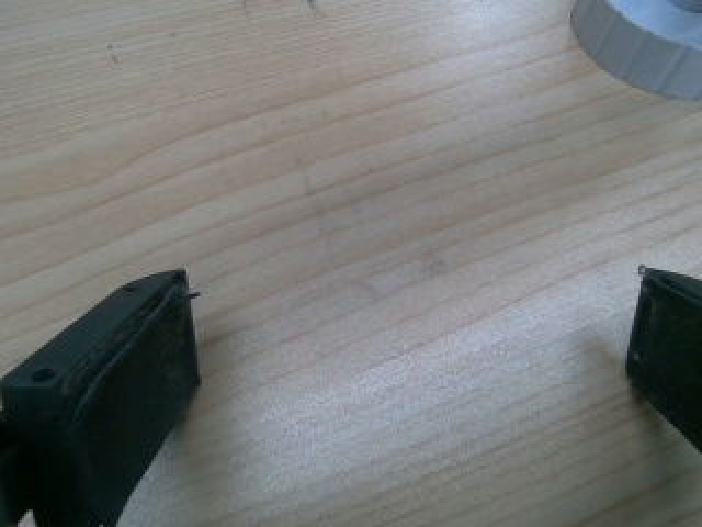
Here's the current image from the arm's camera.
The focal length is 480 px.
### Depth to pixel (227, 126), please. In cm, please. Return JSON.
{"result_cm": 12.9}

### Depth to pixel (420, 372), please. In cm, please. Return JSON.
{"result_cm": 9.8}

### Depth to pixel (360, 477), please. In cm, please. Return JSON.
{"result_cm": 9.0}

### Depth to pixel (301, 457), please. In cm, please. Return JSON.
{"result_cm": 9.1}

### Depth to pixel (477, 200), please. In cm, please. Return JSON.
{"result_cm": 11.7}

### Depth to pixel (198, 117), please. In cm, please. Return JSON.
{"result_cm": 13.1}

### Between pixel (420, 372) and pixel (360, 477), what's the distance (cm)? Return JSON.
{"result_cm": 2.3}

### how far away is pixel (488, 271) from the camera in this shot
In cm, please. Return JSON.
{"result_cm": 10.8}

